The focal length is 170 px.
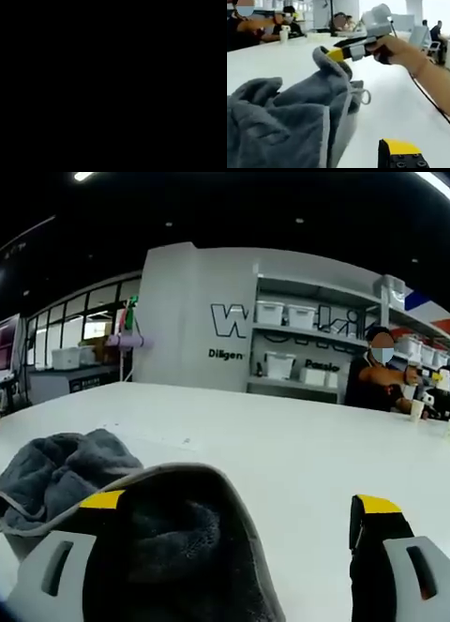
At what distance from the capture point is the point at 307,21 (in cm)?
481.1

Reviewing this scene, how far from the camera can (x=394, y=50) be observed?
0.38 metres

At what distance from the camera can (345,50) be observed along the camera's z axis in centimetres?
38.3

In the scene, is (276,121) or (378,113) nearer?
(276,121)

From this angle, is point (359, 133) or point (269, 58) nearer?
point (359, 133)

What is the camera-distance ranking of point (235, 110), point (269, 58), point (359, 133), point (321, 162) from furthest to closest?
point (269, 58), point (359, 133), point (235, 110), point (321, 162)

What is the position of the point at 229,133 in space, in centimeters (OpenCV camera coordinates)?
(-13.8, 7.0, 17.5)

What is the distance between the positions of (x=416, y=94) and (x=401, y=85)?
0.07 m

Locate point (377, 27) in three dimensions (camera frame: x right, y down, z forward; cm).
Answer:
(9.9, -13.0, 37.9)

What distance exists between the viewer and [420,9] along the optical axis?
17.594ft

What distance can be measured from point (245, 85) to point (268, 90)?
4.7 centimetres

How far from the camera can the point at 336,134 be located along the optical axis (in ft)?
0.72

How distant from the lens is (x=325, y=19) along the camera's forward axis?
218.82 inches

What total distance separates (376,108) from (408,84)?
216 millimetres

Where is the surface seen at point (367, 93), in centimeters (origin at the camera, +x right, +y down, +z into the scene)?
(7.6, 2.5, 43.2)

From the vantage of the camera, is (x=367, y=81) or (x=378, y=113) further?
(x=367, y=81)

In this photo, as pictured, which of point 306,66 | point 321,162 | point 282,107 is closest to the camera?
point 321,162

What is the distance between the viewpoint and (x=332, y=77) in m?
0.32

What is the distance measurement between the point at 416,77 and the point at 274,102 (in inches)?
12.84

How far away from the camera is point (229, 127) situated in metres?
0.18

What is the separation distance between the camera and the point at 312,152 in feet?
0.53

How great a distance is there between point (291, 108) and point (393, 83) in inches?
15.01

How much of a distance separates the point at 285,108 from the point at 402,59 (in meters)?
0.29
